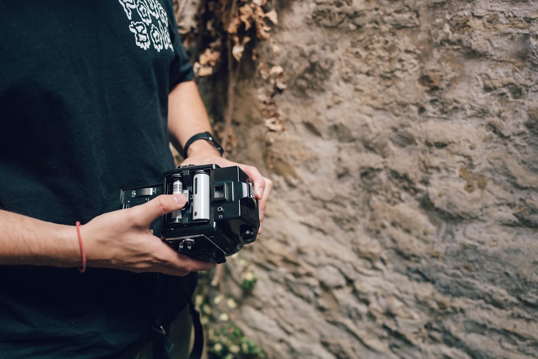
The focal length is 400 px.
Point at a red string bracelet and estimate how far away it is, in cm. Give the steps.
Pixel: (81, 249)
Endpoints: (77, 220), (84, 272)
Size in the image = sqrt((84 - 77)^2 + (272 - 220)^2) = 52 px
Actual size: about 6.1 cm
Depth = focal length * actual size / size in the image = 400 * 6.1 / 52 = 46.9 cm
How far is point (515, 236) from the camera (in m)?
0.665
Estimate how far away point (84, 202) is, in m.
0.515
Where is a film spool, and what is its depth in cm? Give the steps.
Pixel: (201, 196)
Endpoints: (200, 219), (201, 171)
Size in the image = sqrt((201 - 200)^2 + (219 - 171)^2) = 48 px
Actual size: about 6.0 cm
Depth = focal length * actual size / size in the image = 400 * 6.0 / 48 = 50.0 cm
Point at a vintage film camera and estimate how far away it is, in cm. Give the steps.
Pixel: (204, 211)
Endpoints: (120, 195), (259, 222)
Size in the image = sqrt((259 - 120)^2 + (222 - 195)^2) = 142 px
Actual size: about 17.8 cm
Depth = focal length * actual size / size in the image = 400 * 17.8 / 142 = 50.1 cm
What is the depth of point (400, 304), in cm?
79.9
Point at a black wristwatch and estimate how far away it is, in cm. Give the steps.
Pixel: (202, 136)
Endpoints: (185, 143), (218, 142)
Size in the image = sqrt((218 - 185)^2 + (143 - 142)^2) = 33 px
Actual size: about 5.7 cm
Depth = focal length * actual size / size in the image = 400 * 5.7 / 33 = 69.1 cm
